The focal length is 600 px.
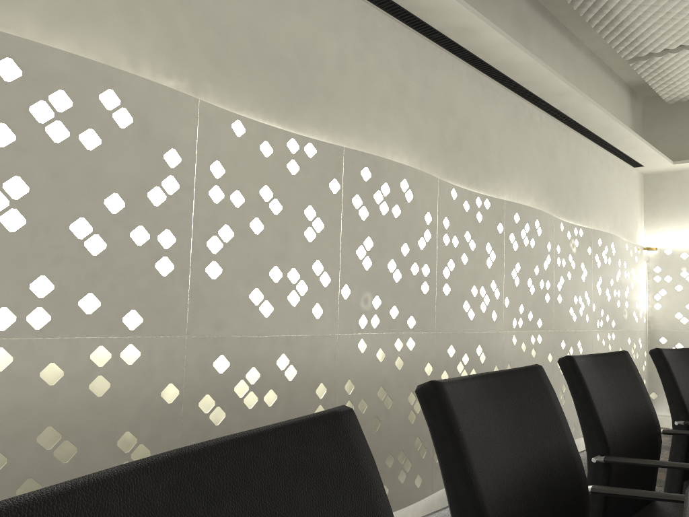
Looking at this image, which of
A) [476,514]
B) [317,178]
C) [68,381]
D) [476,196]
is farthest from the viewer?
[476,196]

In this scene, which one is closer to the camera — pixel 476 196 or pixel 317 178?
pixel 317 178

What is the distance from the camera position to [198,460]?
1.32ft

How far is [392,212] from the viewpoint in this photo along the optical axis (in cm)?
227

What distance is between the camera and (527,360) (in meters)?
3.13

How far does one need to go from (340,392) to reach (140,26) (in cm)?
128

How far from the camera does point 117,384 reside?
4.79 ft

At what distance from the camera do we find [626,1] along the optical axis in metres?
3.11

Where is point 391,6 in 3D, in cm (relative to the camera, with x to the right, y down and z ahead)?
(18, -99, 233)

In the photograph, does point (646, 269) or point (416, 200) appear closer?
point (416, 200)

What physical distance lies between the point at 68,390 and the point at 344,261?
0.99 m

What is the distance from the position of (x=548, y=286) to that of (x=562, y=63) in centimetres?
141

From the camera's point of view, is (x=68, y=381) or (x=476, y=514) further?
(x=68, y=381)

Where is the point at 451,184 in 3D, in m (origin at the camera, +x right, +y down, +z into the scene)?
(0.47, -0.32, 2.63)

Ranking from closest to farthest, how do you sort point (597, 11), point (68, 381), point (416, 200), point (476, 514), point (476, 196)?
1. point (476, 514)
2. point (68, 381)
3. point (416, 200)
4. point (476, 196)
5. point (597, 11)

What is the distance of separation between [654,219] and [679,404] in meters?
3.47

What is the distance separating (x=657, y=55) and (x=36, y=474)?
4022 millimetres

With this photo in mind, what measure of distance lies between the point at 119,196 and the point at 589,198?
3.36 m

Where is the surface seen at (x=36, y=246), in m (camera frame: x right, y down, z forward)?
(-0.68, -0.03, 1.33)

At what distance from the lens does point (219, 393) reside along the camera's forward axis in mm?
1659

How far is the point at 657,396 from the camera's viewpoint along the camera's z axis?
4712 millimetres

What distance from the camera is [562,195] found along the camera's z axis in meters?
3.66

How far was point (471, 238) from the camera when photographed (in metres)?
2.72
